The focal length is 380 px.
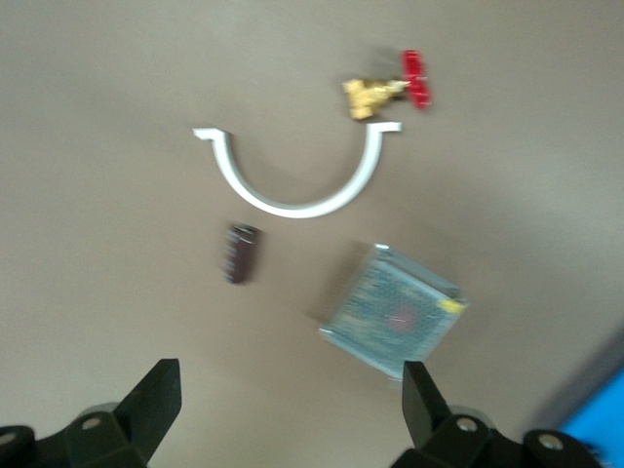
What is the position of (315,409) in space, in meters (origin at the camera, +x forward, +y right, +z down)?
(0.495, 0.000, 0.226)

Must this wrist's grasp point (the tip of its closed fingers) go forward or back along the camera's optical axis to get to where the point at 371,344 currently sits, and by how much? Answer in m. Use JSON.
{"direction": "forward", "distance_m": 0.256}

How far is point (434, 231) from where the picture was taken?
404mm

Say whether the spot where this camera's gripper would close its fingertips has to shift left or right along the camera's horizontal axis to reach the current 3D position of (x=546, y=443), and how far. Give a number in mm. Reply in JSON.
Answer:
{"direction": "right", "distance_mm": 69}

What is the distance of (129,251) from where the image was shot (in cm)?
45.0

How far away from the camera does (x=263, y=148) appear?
0.396 metres

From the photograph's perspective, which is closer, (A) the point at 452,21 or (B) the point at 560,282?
(A) the point at 452,21

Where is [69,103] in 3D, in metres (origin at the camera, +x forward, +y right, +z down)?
(0.402, -0.264, -0.144)

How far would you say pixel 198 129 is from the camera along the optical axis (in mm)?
396

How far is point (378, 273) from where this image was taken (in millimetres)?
385

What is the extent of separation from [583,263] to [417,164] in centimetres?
20.8

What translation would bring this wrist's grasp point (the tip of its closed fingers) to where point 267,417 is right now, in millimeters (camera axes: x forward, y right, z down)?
(344, -54, 181)

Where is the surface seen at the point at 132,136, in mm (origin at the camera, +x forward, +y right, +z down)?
(406, -198, -110)

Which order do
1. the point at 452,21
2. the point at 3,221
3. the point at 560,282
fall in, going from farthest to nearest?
the point at 3,221
the point at 560,282
the point at 452,21

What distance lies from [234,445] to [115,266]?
0.974ft

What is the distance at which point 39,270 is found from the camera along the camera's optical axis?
472mm

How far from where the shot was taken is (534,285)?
411 millimetres

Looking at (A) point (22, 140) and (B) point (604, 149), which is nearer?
(B) point (604, 149)

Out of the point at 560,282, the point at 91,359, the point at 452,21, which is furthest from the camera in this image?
the point at 91,359

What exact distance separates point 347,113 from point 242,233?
0.544ft

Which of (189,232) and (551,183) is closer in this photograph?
(551,183)

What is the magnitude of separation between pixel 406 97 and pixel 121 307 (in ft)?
1.372

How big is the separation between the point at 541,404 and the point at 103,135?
598mm

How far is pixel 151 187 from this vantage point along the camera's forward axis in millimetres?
422

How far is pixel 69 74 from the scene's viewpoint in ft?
1.288

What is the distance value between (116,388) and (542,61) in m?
0.635

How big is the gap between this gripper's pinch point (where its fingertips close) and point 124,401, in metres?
0.069
